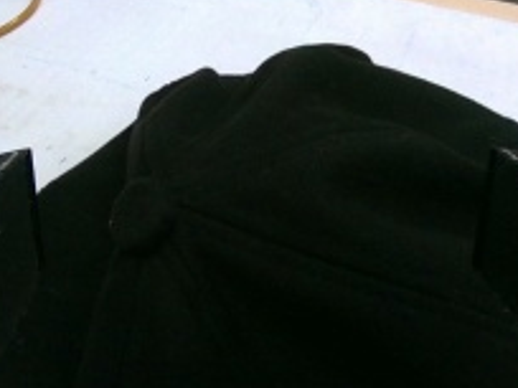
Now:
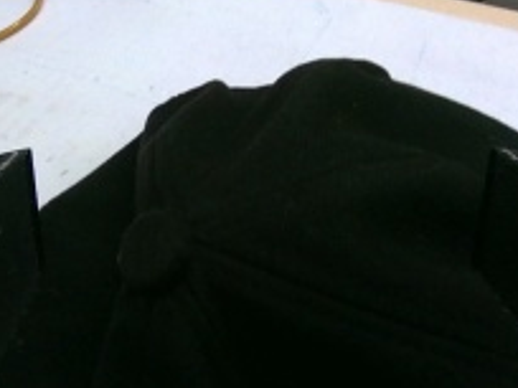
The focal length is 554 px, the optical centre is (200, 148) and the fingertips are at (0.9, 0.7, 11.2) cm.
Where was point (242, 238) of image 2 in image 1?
[224, 204]
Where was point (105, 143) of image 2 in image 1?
[101, 131]
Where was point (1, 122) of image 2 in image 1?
[1, 114]
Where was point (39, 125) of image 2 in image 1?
[38, 116]
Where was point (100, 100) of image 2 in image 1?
[97, 91]
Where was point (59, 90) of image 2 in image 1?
[57, 82]
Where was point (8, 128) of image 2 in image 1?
[9, 119]
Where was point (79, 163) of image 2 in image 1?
[77, 151]
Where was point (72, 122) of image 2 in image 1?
[70, 113]
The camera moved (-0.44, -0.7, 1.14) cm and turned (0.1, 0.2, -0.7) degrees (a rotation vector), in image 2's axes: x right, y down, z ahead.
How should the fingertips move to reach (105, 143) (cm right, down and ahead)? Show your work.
Match in image 1: (101, 131)
Lens distortion: small
Corrected for the turn = (101, 131) rotated by (-0.1, -0.2, 0.7) degrees = (99, 131)
Shift in y = 131 - 143 = -12 px
Pixels from centre = 131 - 148 = -17 px
Depth = (focal length * move down - pixels from centre * move ahead) / shift = (554 * (-0.7) - (-17) * 1.14) / (-12) = (-387.8 - (-19.38)) / (-12) = -368.42 / (-12) = 30.7 cm
Right of the camera = (x - centre x) * depth / focal length = (105 - 200) * 30.7 / 554 = -5.3 cm
Down from the camera = (y - centre y) * depth / focal length = (143 - 148) * 30.7 / 554 = -0.3 cm
Offset = (right, down, depth) - fingertips = (-5.3, -0.3, 30.7) - (0.9, 0.7, 11.2) = (-6.2, -1.0, 19.5) cm
If I closed now, would that point be between the fingertips? no
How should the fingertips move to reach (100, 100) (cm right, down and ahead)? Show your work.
Match in image 1: (97, 91)
Lens distortion: small
Corrected for the turn = (97, 91) rotated by (-0.1, -0.2, 0.7) degrees = (96, 91)
Shift in y = 91 - 100 = -9 px, too small to triangulate
Estimated depth ≈ 34.7 cm
Right of the camera = (x - centre x) * depth / focal length = (100 - 200) * 34.7 / 554 = -6.3 cm
Down from the camera = (y - centre y) * depth / focal length = (100 - 148) * 34.7 / 554 = -3.0 cm
Offset = (right, down, depth) - fingertips = (-6.3, -3.0, 34.7) - (0.9, 0.7, 11.2) = (-7.2, -3.7, 23.5) cm
If I closed now, would that point be between the fingertips? no
